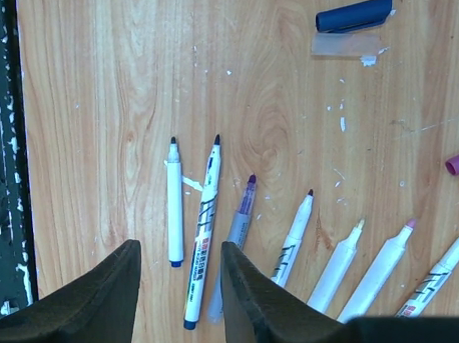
What is the fingertip distance to the navy cap at [370, 13]?
=> 7 inches, roughly.
What is the fingertip distance to the pen at [209, 193]?
=> 4 inches, roughly.
